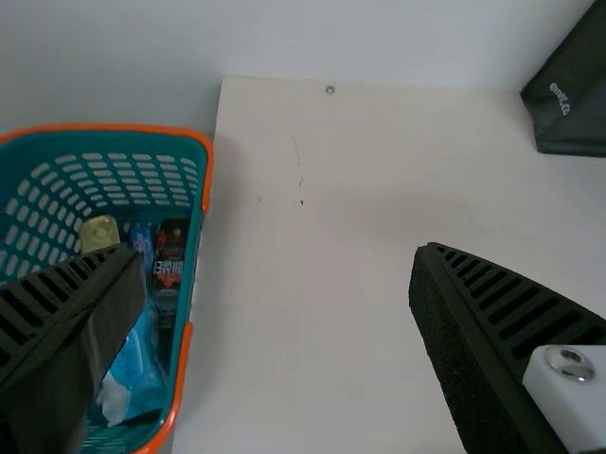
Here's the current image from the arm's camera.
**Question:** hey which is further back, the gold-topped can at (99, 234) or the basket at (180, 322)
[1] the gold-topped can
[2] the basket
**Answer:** [1] the gold-topped can

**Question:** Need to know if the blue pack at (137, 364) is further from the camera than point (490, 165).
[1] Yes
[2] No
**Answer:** [2] No

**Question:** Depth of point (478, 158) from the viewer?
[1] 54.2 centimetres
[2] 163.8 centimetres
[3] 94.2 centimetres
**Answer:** [1] 54.2 centimetres

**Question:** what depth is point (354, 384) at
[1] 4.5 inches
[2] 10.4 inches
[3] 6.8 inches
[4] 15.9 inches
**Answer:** [4] 15.9 inches

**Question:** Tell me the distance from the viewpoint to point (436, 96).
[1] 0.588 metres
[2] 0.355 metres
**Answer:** [1] 0.588 metres

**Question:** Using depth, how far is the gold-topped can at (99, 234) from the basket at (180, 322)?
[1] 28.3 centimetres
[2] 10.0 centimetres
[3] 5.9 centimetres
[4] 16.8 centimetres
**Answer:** [1] 28.3 centimetres

